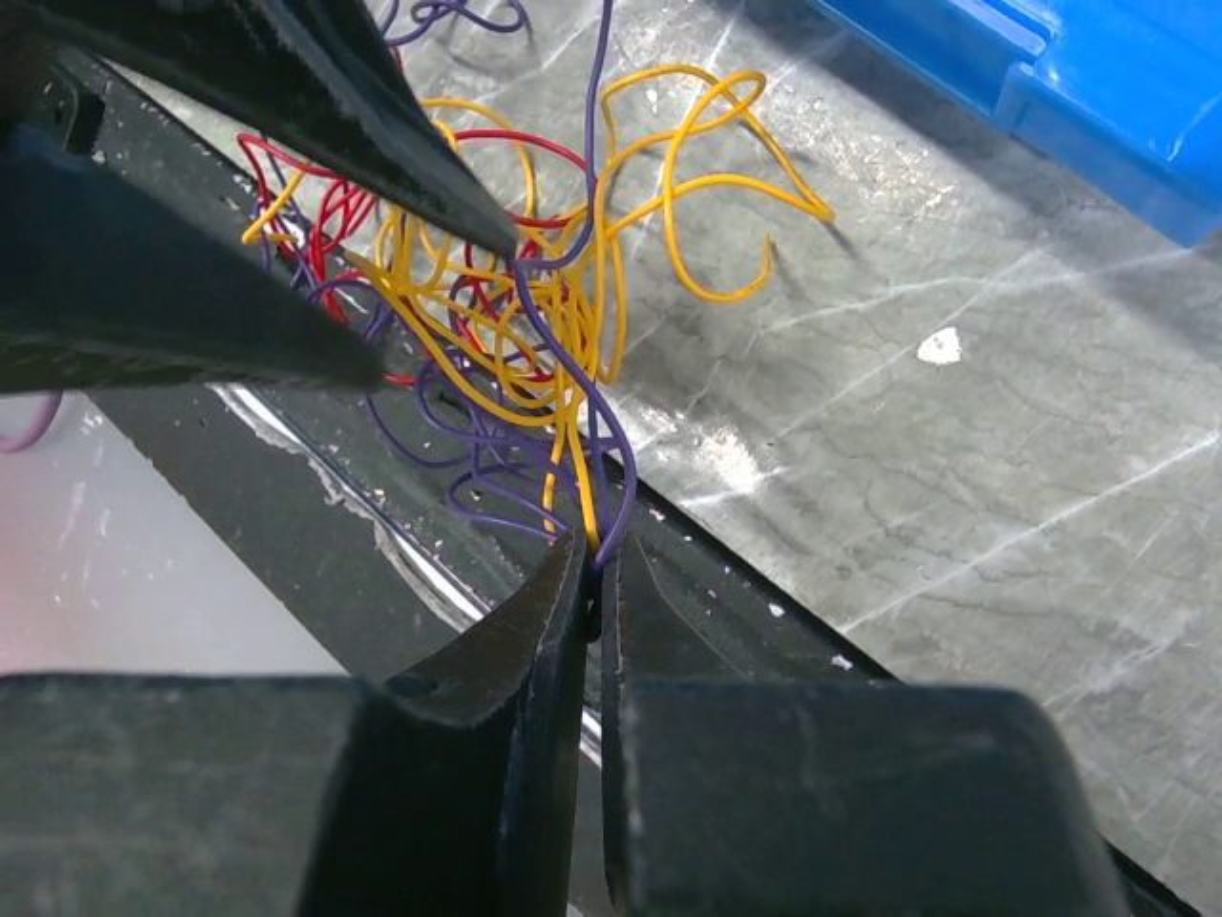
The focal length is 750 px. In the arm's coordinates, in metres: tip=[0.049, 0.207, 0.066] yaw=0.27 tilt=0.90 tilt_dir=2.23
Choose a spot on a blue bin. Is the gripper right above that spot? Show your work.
Blue bin: pixel (1110, 85)
Going straight down, the gripper lands at: (708, 509)
Offset right in the image: about 0.085 m
Offset up in the image: about 0.077 m
Image right, in the arm's axes = (cos(yaw), sin(yaw)) = (cos(0.27), sin(0.27)) = (0.964, 0.267)
Image up, in the arm's axes = (-sin(yaw), cos(yaw)) = (-0.267, 0.964)
Move = offset right * image right + offset up * image up = 0.085 * (0.964, 0.267) + 0.077 * (-0.267, 0.964) = (0.061, 0.097) m
Goal = tip + move = (0.049, 0.207) + (0.061, 0.097) = (0.110, 0.304) m
Distance to move = sqrt(0.061^2 + 0.097^2) = 0.115 m
Lined up (within 0.02 m)? 0.115 >= 0.02, so no
